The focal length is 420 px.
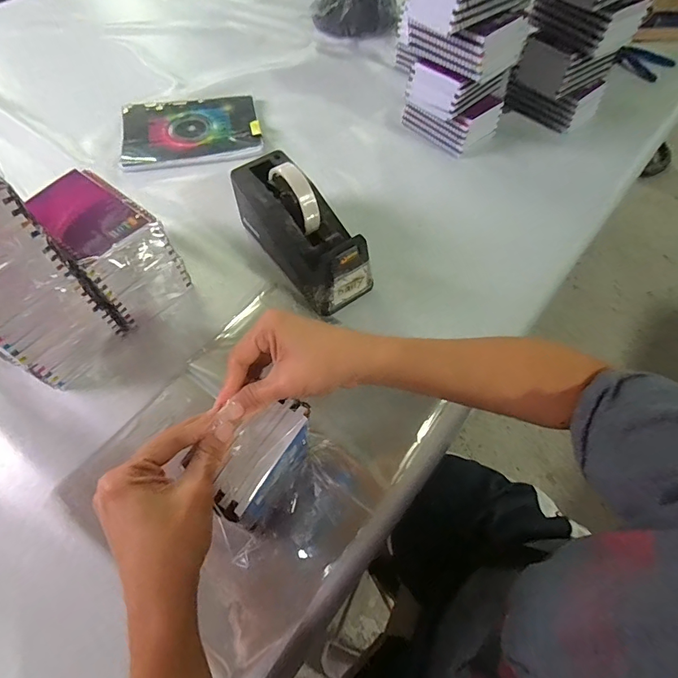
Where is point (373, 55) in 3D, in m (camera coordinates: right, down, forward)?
(0.067, -0.548, 0.816)

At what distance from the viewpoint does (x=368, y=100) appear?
76.4cm

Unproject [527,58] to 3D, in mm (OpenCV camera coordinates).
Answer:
(294, -438, 661)

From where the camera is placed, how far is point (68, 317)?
427 millimetres

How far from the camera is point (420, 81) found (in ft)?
2.026

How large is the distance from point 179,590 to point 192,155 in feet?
2.032

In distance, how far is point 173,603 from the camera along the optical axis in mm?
238

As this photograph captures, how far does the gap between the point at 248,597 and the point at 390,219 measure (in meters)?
0.494

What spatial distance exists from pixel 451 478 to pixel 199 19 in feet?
3.682

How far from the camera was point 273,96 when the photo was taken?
75.3 cm

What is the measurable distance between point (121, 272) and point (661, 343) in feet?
5.583

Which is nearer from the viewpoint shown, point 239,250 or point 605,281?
point 239,250

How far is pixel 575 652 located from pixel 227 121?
0.771 m

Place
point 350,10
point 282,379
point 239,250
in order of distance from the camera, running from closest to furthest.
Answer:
point 282,379
point 239,250
point 350,10

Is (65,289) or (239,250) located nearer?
(65,289)

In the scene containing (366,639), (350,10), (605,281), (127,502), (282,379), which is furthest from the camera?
(605,281)

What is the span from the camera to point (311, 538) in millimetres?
402

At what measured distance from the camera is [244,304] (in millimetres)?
530

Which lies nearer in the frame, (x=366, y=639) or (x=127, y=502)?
(x=127, y=502)

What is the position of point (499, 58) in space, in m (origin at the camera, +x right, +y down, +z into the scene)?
(0.220, -0.384, 0.579)

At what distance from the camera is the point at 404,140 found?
0.684m

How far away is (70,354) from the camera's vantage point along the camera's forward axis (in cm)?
45.2

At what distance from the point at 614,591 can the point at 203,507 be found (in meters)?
0.246
